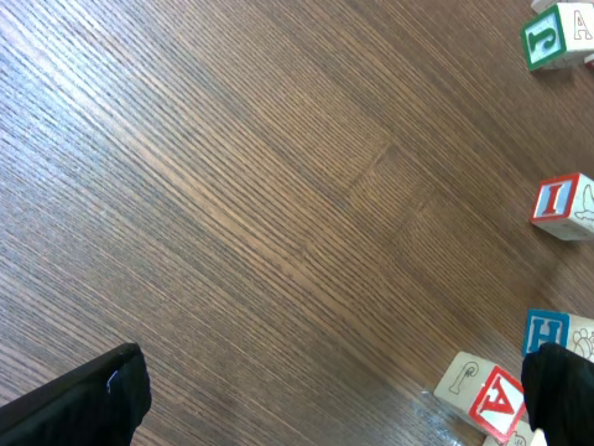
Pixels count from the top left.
Estimate the distance between the fingertips and the green-lettered cube seen at <559, 35>. Measure in centimetres. Leave out the unit.
=> 24.3
